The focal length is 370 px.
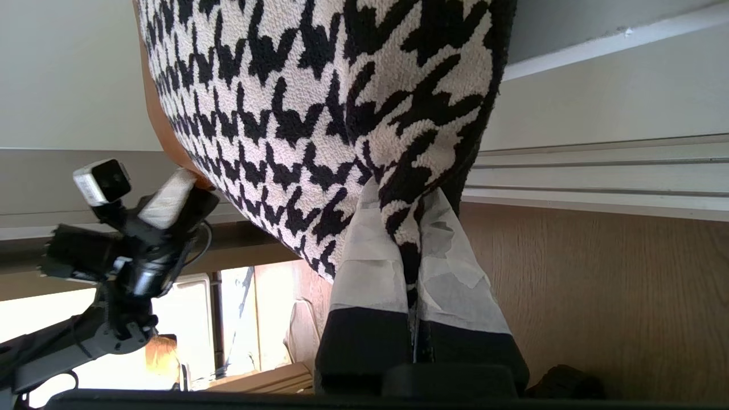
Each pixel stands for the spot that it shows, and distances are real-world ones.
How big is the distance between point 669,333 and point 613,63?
15.83 inches

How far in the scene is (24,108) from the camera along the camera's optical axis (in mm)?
465

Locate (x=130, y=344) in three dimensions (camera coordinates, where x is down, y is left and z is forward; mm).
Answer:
(173, 301, 455)

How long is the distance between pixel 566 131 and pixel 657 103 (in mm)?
120

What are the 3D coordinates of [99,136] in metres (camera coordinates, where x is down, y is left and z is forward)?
(-0.102, 0.383, 0.510)

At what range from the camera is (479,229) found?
0.807 meters

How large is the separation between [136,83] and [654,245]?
0.807 metres

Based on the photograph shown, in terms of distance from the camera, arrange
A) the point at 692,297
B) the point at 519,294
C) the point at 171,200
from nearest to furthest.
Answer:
the point at 171,200 → the point at 692,297 → the point at 519,294

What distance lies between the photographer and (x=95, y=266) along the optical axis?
417 millimetres

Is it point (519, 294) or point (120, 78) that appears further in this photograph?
point (519, 294)

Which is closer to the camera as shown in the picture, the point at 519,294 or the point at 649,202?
the point at 649,202

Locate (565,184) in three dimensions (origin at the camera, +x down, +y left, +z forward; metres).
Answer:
(-0.036, -0.313, 0.575)

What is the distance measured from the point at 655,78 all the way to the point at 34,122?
813mm

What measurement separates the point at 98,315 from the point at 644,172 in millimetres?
732

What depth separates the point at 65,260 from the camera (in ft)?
1.311

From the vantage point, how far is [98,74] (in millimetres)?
503

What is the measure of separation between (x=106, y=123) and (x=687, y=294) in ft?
2.837

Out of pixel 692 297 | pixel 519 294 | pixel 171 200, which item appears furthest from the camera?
pixel 519 294

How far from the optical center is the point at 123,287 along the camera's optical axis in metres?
0.448

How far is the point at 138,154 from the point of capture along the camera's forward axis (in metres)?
0.545

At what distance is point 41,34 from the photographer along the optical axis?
1.536 ft

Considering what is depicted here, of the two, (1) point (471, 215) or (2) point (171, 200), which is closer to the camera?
(2) point (171, 200)

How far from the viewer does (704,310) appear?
1.635 ft
